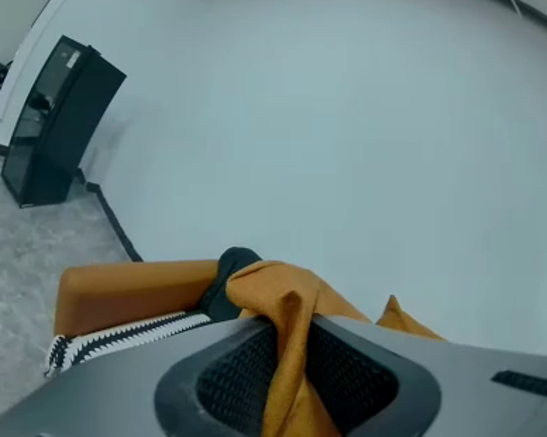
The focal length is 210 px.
**depth of the surface at x=467, y=64
No need to be exact.**
approximately 63 centimeters

**Compute the depth of the surface at x=258, y=152 in camera coordinates. No need to be exact.**
approximately 102 centimeters

**is the surface at x=172, y=257 more distant from the lens than the surface at x=413, y=251
Write 1 for yes and 0 for no.**
1

**The surface at x=227, y=198 is how far from the camera? No need to be exact.**
approximately 107 centimeters

**From the camera, how far is the surface at x=231, y=113? No need to be exact.**
approximately 113 centimeters

**How far off is the surface at x=392, y=161 from whoever took this picture? No need to be exact.**
approximately 77 centimeters

